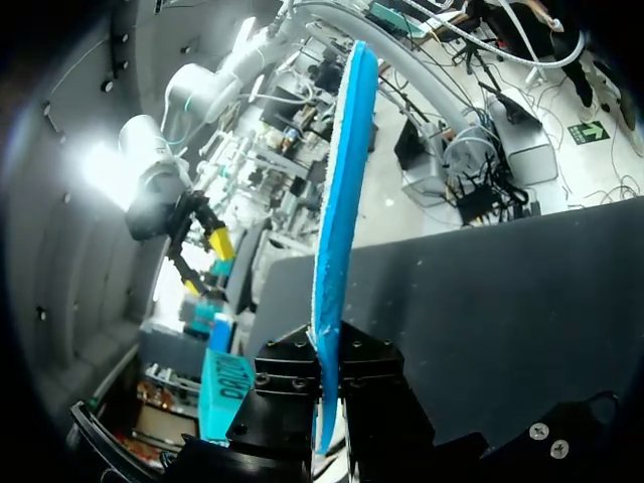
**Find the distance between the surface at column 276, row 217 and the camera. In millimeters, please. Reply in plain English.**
In this image, the depth of the surface at column 276, row 217 is roughly 3365 millimeters.

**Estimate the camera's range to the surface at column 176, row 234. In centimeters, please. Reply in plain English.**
The distance between the lens and the surface at column 176, row 234 is 25.8 centimeters.

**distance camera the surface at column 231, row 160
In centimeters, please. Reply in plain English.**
The range from the camera to the surface at column 231, row 160 is 160.0 centimeters.

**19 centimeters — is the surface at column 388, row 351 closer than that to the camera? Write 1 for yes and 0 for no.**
1

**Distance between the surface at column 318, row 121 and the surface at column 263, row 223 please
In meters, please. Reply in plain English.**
The actual distance between the surface at column 318, row 121 and the surface at column 263, row 223 is close to 1.415 meters.

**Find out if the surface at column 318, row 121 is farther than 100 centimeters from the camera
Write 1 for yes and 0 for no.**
1

